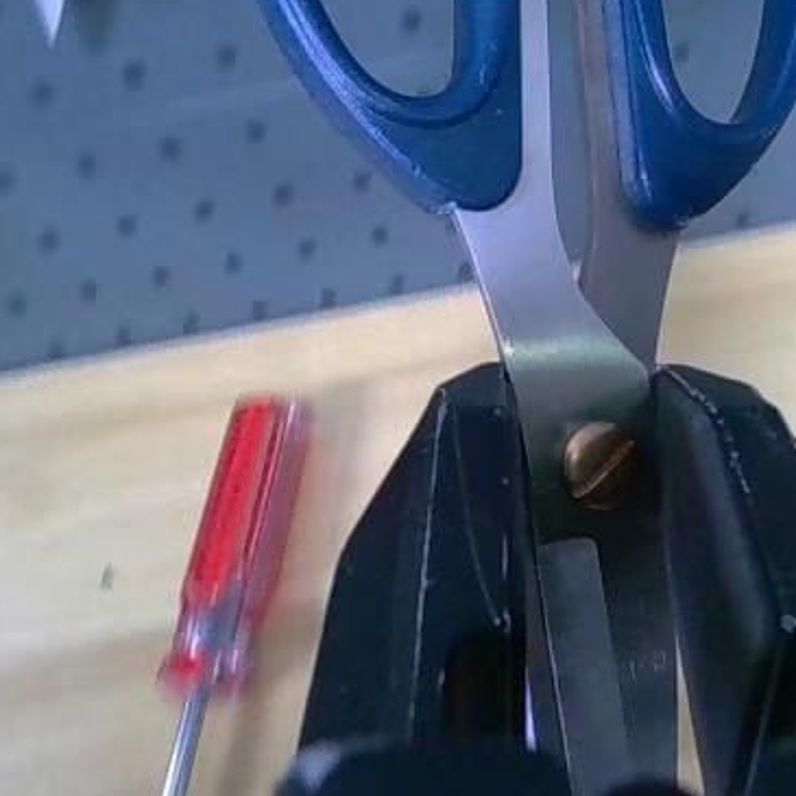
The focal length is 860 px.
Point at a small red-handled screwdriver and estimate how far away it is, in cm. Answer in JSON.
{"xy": [234, 548], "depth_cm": 24.0}
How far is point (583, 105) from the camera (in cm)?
10.1
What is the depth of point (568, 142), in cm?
10.0
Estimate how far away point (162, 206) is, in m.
0.262
